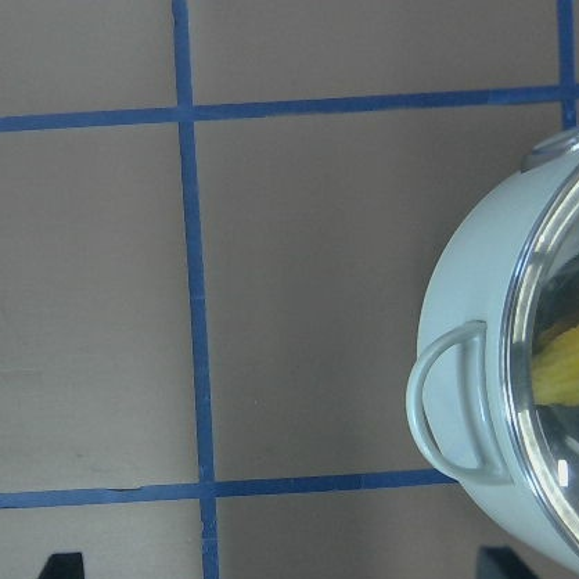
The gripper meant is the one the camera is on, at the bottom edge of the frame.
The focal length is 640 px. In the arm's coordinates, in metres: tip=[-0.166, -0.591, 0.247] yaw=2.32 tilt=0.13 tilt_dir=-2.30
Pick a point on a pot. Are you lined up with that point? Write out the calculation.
Pot: at (485, 412)
Going straight down, the gripper lands at: (250, 434)
Offset right in the picture ≈ 0.097 m
Offset up in the picture ≈ 0.027 m
Picture right, in the arm's axes = (cos(yaw), sin(yaw)) = (cos(2.32), sin(2.32)) = (-0.681, 0.732)
Picture up, in the arm's axes = (-sin(yaw), cos(yaw)) = (-0.732, -0.681)
Move = offset right * picture right + offset up * picture up = 0.097 * (-0.681, 0.732) + 0.027 * (-0.732, -0.681) = (-0.086, 0.053) m
Target = tip + move = (-0.166, -0.591) + (-0.086, 0.053) = (-0.252, -0.538) m
Length of the move = sqrt((-0.086)^2 + 0.053^2) = 0.101 m
Lined up (within 0.02 m)? 0.101 >= 0.02, so no
